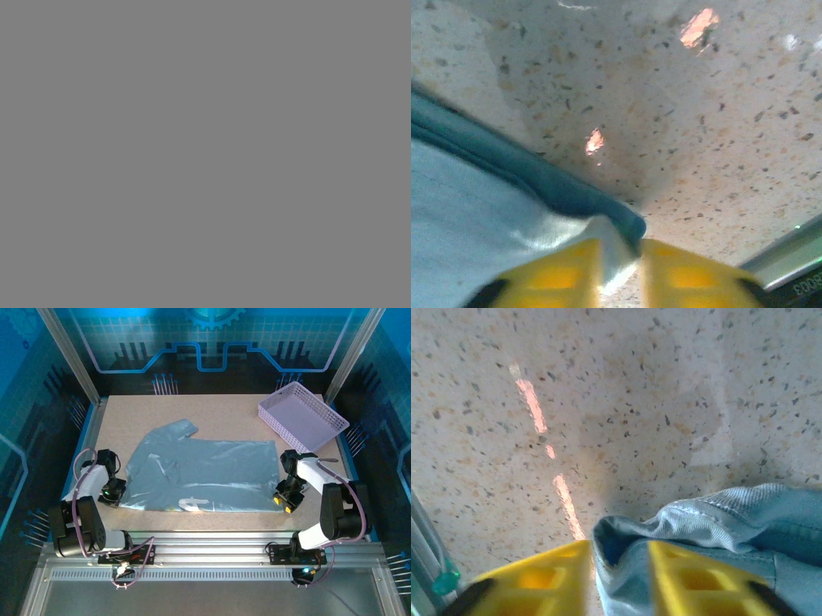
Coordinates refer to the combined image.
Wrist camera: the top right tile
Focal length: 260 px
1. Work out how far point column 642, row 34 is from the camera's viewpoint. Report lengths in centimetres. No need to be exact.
Approximately 6 cm.
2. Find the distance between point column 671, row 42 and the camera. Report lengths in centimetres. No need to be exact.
It's roughly 7 cm from the lens.
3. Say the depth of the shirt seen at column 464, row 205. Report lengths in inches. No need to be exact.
Around 3 in.
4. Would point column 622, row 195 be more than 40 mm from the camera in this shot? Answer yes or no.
yes
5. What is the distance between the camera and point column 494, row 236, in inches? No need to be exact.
Maybe 4 in.
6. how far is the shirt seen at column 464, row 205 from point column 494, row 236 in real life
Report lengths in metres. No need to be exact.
0.02 m or so.
